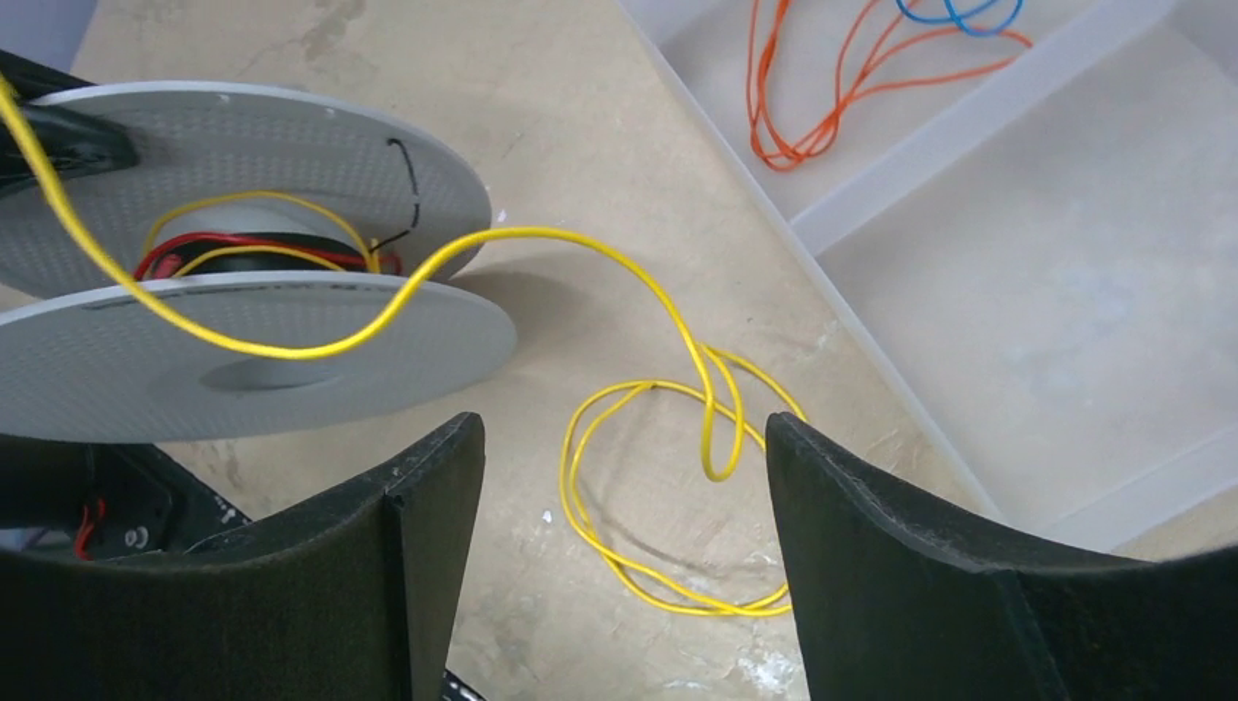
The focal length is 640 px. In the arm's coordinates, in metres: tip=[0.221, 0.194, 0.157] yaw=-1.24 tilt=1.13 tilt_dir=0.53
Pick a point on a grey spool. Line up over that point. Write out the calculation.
Grey spool: pixel (229, 138)
Going straight down, the gripper lands at: (753, 453)
Gap right in the image ≈ -0.134 m
Gap up in the image ≈ 0.097 m
Image right, in the arm's axes = (cos(yaw), sin(yaw)) = (cos(-1.24), sin(-1.24)) = (0.325, -0.946)
Image up, in the arm's axes = (-sin(yaw), cos(yaw)) = (0.946, 0.325)
Move = gap right * image right + gap up * image up = -0.134 * (0.325, -0.946) + 0.097 * (0.946, 0.325) = (0.048, 0.158) m
New position = tip + move = (0.221, 0.194) + (0.048, 0.158) = (0.269, 0.352) m
Length of the move = sqrt(0.048^2 + 0.158^2) = 0.165 m
Lined up already (within 0.02 m)? 0.165 >= 0.02, so no
